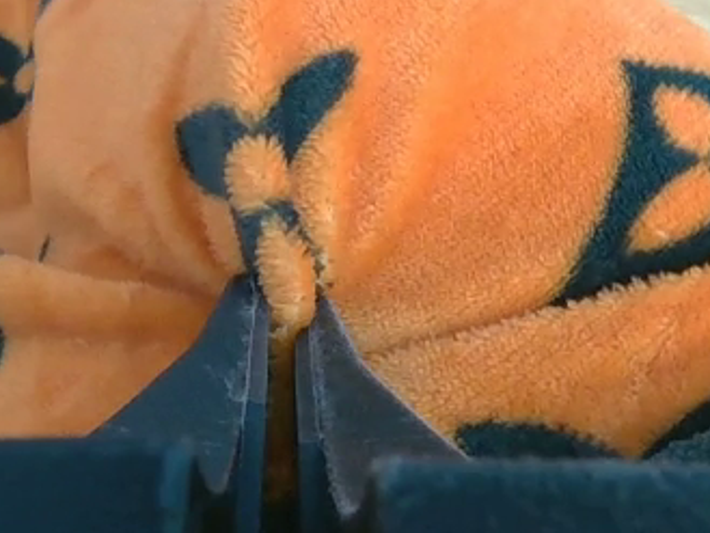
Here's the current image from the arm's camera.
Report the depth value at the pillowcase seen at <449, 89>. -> The depth of the pillowcase seen at <449, 89> is 14.4 cm.
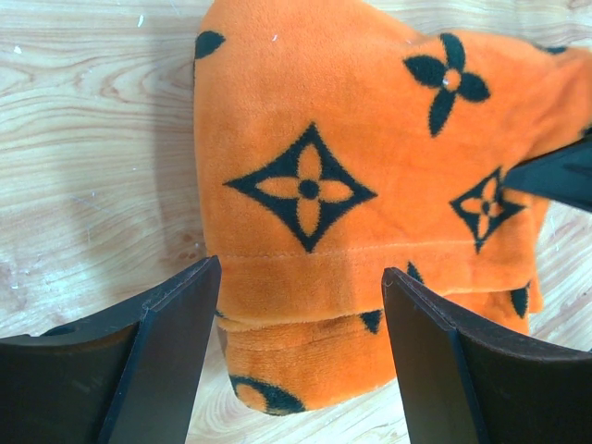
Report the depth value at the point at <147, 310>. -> The depth of the point at <147, 310> is 8.9 cm.
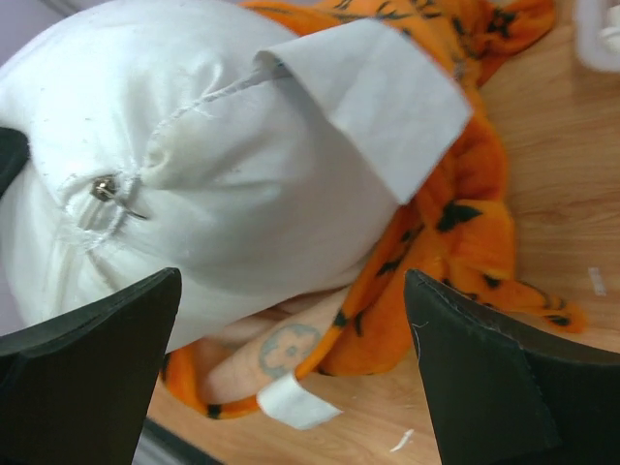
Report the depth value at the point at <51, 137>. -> The depth of the point at <51, 137> is 16.0 cm.
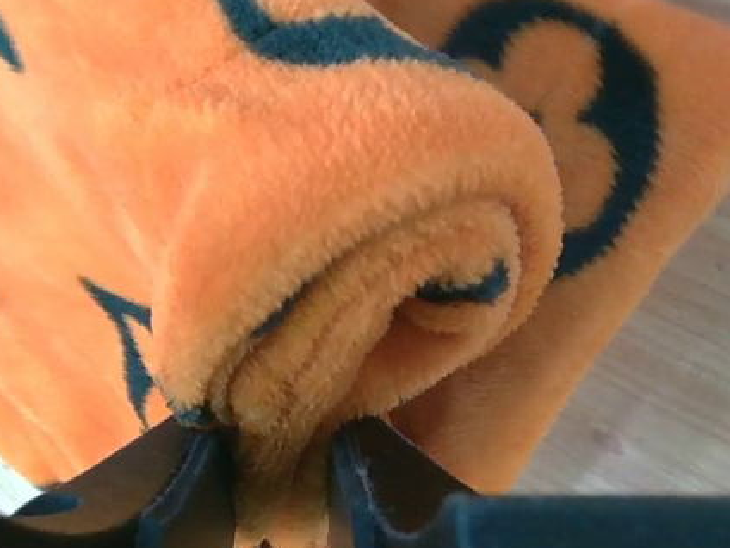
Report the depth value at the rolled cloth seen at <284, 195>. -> The depth of the rolled cloth seen at <284, 195> is 9.1 cm.
